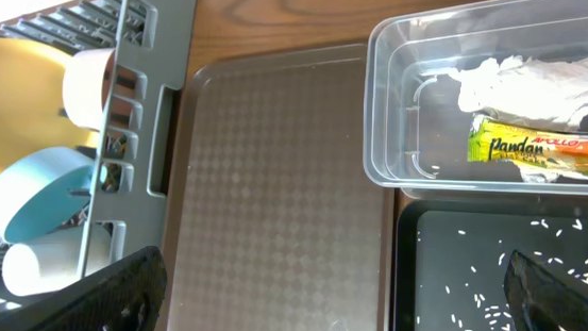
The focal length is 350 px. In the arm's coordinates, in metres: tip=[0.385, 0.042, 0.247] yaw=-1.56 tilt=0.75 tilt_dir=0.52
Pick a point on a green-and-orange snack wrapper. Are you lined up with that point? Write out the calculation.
Green-and-orange snack wrapper: at (568, 151)
Going straight down, the gripper lands at: (443, 241)
Error right in the image ≈ 0.104 m
Error up in the image ≈ 0.072 m
Image right, in the arm's axes = (cos(yaw), sin(yaw)) = (cos(-1.56), sin(-1.56)) = (0.011, -1.000)
Image up, in the arm's axes = (-sin(yaw), cos(yaw)) = (1.000, 0.011)
Move = error right × image right + error up × image up = 0.104 × (0.011, -1.000) + 0.072 × (1.000, 0.011) = (0.073, -0.103) m
Goal = tip + move = (0.385, 0.042) + (0.073, -0.103) = (0.458, -0.061) m
Length of the move = √(0.073² + (-0.103)²) = 0.126 m
Lined up (within 0.02 m)? 0.126 ≥ 0.02, so no
